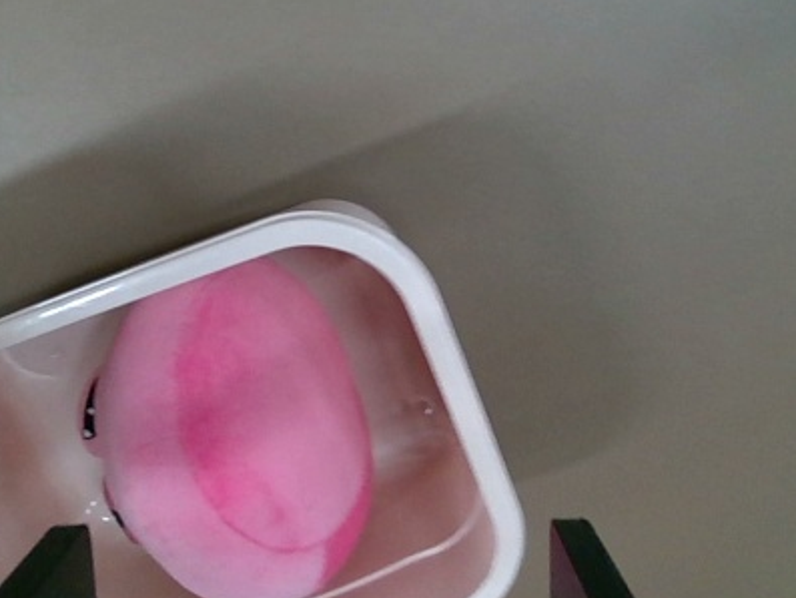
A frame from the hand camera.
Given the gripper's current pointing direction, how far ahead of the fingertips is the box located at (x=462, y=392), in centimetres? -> 19.1 centimetres
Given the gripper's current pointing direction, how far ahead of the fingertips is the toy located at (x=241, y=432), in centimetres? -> 20.7 centimetres
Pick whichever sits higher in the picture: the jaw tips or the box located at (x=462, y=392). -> the box located at (x=462, y=392)
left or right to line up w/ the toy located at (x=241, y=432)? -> left
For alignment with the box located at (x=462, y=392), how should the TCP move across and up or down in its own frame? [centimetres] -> right: 5.2 centimetres and down: 2.6 centimetres
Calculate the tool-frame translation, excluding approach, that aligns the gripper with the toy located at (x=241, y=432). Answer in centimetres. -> left: 5.2 centimetres and down: 5.0 centimetres
